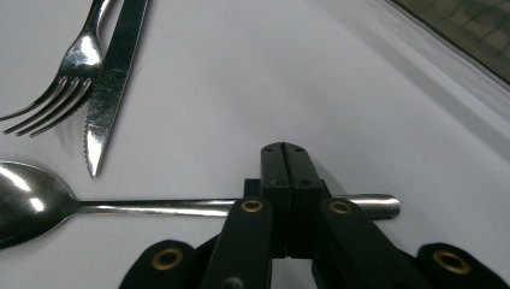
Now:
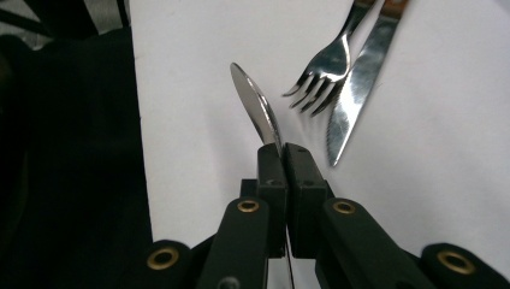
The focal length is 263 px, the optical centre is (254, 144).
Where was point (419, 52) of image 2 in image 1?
[177, 20]
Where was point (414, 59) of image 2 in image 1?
[172, 29]
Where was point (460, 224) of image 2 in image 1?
[225, 191]
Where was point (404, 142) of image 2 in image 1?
[169, 124]
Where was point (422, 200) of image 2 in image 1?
[190, 179]
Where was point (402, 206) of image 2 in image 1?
[171, 193]
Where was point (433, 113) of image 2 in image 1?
[194, 83]
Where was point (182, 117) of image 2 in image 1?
out of view
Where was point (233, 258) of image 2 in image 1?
on the gripper
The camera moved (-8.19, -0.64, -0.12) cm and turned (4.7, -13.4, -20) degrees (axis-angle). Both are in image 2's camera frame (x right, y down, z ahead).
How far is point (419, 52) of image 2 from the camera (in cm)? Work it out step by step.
Same point in image 1: (177, 20)
Lens distortion: small
With the camera's turn undone = (177, 20) rotated by (-4.7, 13.4, 20) degrees = (281, 40)
Shift in x = 281 - 419 = -138 px
Pixels from centre = 281 - 254 = 27 px
Depth = (focal length * move right - pixels from centre * move ahead) / shift = (263 * (-8.19) - 27 * (-0.12)) / (-138) = (-2153.97 - (-3.24)) / (-138) = -2150.73 / (-138) = 15.6 cm
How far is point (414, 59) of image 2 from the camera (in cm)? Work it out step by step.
Same point in image 1: (172, 29)
Lens distortion: small
With the camera's turn undone = (172, 29) rotated by (-4.7, 13.4, 20) degrees = (274, 47)
Shift in x = 274 - 414 = -140 px
Pixels from centre = 274 - 254 = 20 px
Depth = (focal length * move right - pixels from centre * move ahead) / shift = (263 * (-8.19) - 20 * (-0.12)) / (-140) = (-2153.97 - (-2.4)) / (-140) = -2151.57 / (-140) = 15.4 cm
